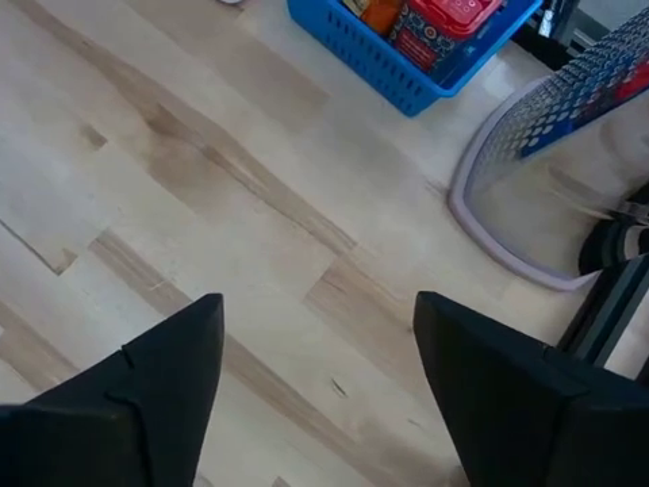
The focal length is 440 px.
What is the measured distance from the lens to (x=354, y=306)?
28.9 centimetres

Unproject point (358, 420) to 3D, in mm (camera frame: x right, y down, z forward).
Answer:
(21, 108, 272)

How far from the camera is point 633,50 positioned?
8.97 inches

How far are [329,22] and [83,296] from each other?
244mm

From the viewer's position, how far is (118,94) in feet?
0.98

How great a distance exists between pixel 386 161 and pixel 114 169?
188mm

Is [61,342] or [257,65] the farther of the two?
[257,65]

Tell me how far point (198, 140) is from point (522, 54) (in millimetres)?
261

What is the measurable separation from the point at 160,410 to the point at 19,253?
0.861 feet

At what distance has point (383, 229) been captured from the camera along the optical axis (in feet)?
1.00

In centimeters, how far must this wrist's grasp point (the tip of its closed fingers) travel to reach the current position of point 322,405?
18.0

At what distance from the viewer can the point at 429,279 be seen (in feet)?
0.99

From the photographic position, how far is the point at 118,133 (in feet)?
0.96

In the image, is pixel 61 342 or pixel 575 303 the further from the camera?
pixel 575 303

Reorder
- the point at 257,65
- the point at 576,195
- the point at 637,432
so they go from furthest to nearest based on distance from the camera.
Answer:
the point at 257,65
the point at 576,195
the point at 637,432

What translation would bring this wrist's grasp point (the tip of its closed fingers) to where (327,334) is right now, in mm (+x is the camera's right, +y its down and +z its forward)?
(0, 40, 172)

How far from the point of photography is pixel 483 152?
0.32m

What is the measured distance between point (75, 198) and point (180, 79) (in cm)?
11.2

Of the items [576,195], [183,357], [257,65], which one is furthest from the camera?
[257,65]

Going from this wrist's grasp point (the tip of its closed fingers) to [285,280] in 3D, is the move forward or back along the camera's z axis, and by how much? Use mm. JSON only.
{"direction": "forward", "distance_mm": 176}

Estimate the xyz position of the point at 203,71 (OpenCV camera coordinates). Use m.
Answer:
(-0.088, -0.125, 0.313)

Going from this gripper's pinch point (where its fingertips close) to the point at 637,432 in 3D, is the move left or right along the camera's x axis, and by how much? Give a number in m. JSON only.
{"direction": "right", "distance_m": 0.032}

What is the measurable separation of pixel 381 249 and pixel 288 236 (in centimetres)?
6.3

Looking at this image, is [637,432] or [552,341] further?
[552,341]

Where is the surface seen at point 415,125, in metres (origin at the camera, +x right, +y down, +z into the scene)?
(0.066, -0.087, 0.328)

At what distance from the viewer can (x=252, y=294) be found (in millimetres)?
280

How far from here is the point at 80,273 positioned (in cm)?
26.7
